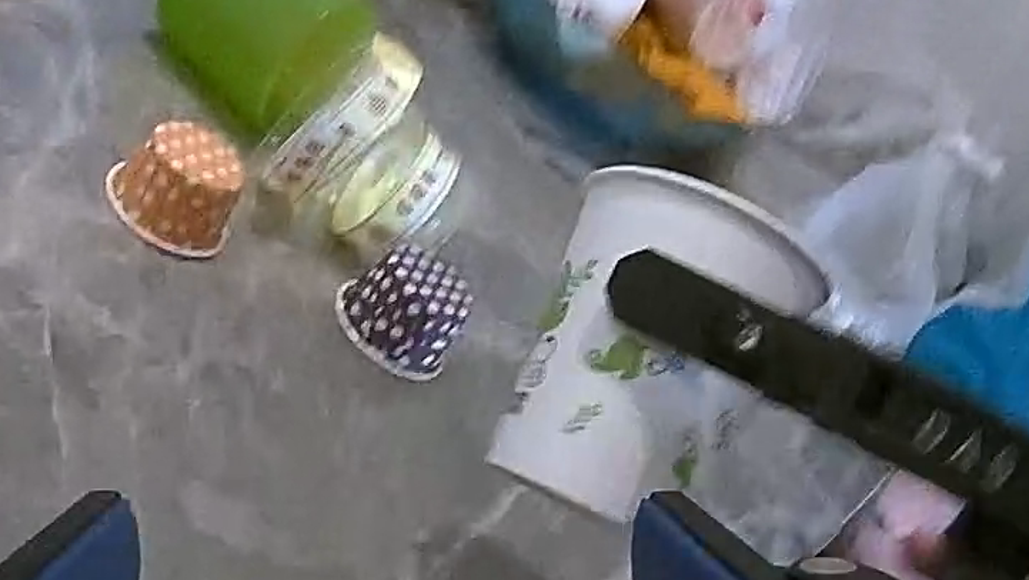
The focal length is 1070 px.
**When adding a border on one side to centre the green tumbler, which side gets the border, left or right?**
left

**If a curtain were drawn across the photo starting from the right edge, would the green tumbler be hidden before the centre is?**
no

